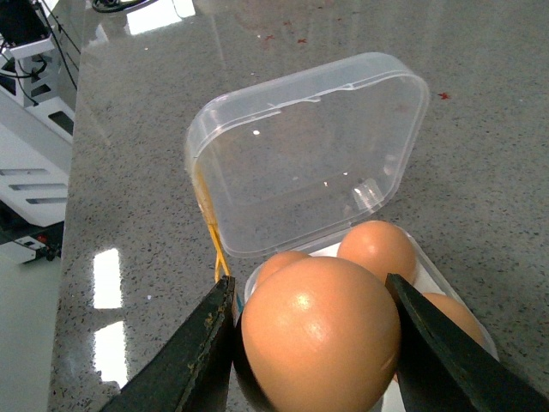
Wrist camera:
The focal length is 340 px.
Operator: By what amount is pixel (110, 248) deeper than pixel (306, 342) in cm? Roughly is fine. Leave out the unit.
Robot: 19
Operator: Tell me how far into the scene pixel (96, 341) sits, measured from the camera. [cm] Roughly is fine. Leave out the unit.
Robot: 22
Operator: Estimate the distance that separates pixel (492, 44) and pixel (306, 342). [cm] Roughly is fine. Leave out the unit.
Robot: 48
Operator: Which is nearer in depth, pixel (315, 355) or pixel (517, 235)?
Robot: pixel (315, 355)
